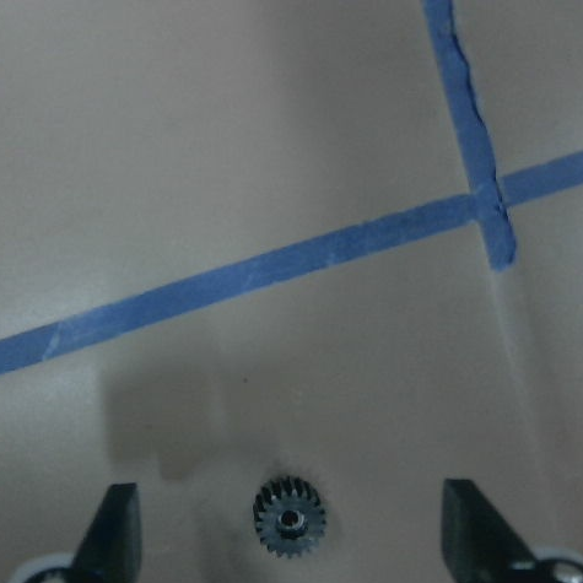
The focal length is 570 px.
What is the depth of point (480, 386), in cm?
18.1
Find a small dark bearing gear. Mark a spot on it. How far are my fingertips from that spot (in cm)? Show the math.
Where the fingertips would meet: at (288, 501), depth ≈ 16.0 cm
Small dark bearing gear: at (287, 508), depth ≈ 17.6 cm
Forward = object depth − fingertip depth = 17.6 − 16.0 = 1.6 cm
Right of the fingertips ≈ 0.1 cm
Down from the fingertips ≈ 0.8 cm
Total distance = √(forward² + right² + down²) = √(1.6² + 0.1² + 0.8²) = 1.8 cm
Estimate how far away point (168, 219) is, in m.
0.171
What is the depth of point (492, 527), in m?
0.123
